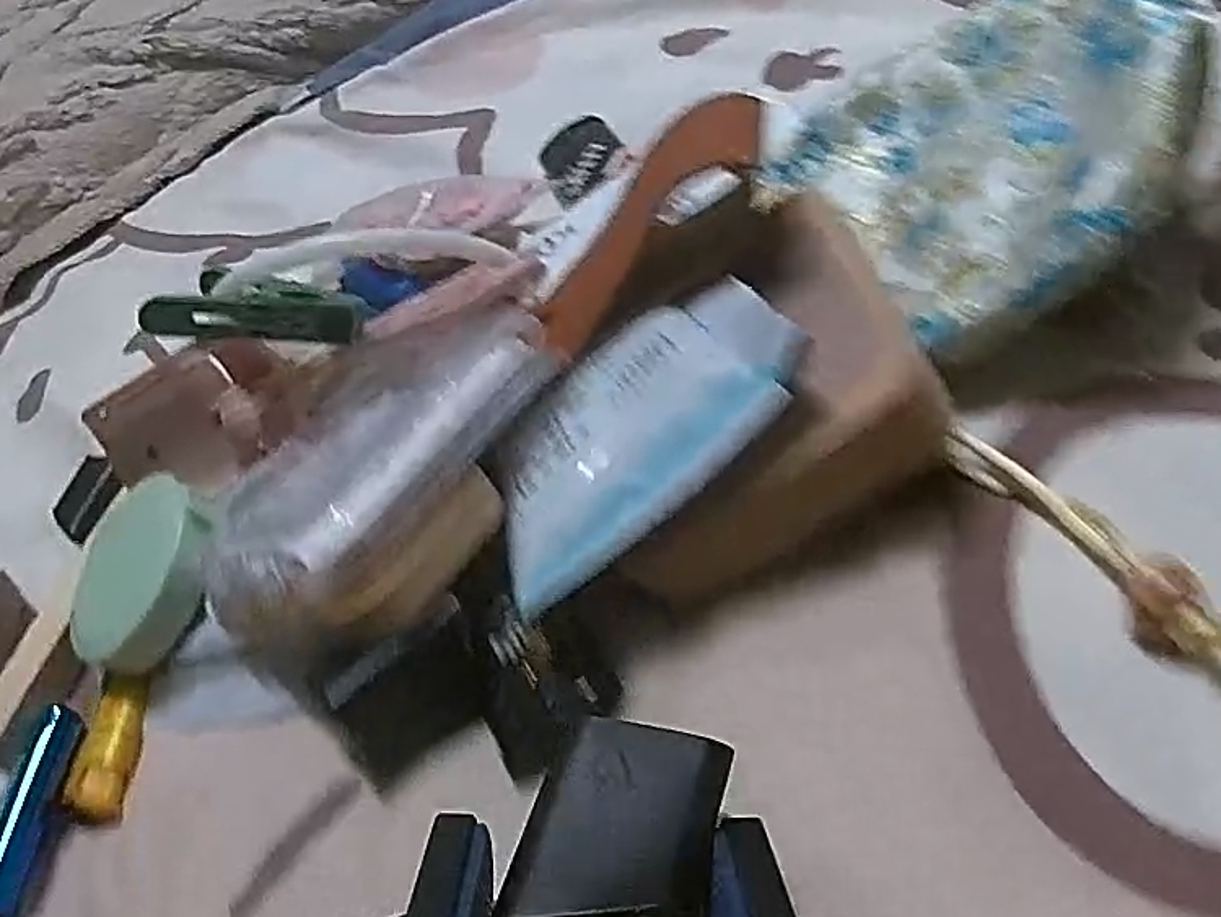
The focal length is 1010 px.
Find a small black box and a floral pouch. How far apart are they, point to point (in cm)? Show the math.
Small black box: at (617, 831), depth ≈ 10.7 cm
Floral pouch: at (1013, 157), depth ≈ 16.6 cm
Gap across the image ≈ 13.2 cm
Depth gap = 16.6 - 10.7 = 5.9 cm
Distance = √(gap across the image² + depth gap²) = √(13.2² + 5.9²) = 14.5 cm
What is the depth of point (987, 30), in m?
0.18
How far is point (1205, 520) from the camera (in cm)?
14.0
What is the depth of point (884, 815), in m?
0.13
